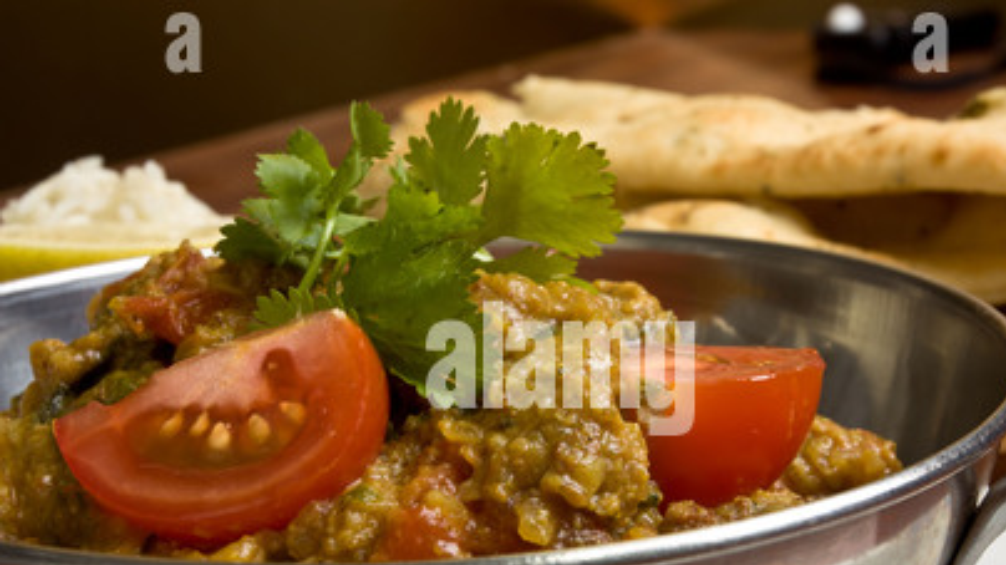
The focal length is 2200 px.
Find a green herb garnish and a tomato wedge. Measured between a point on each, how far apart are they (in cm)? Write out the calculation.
Green herb garnish: pixel (422, 225), depth ~ 34.1 cm
Tomato wedge: pixel (235, 434), depth ~ 32.0 cm
Difference across the image ~ 4.1 cm
Depth difference = 34.1 - 32.0 = 2.1 cm
Distance = sqrt(difference across the image**2 + depth difference**2) = sqrt(4.1**2 + 2.1**2) = 4.6 cm
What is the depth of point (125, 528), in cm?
32.5
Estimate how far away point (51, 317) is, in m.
0.430
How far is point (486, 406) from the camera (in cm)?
33.2
